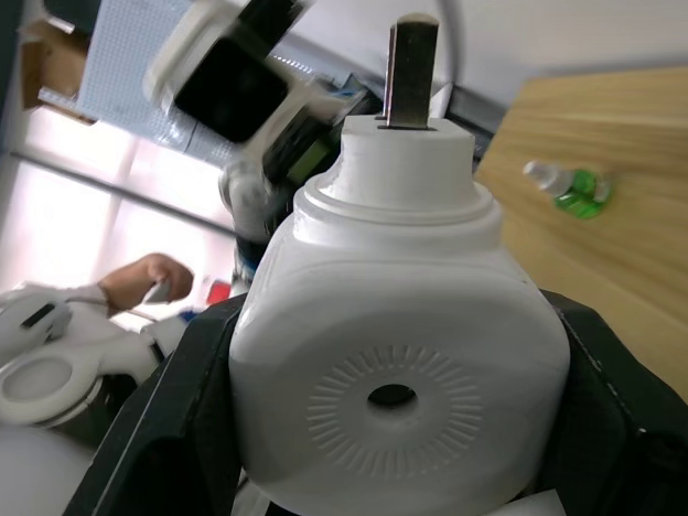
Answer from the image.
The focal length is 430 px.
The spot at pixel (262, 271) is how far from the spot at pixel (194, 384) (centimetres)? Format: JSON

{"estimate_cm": 2.2}

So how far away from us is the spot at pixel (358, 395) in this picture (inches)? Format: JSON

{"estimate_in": 2.7}

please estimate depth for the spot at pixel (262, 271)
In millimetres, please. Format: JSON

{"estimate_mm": 76}

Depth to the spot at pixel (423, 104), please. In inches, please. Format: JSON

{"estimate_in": 2.8}

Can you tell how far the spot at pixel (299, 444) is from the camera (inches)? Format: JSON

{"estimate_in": 2.9}

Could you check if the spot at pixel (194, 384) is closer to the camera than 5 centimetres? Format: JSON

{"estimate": false}

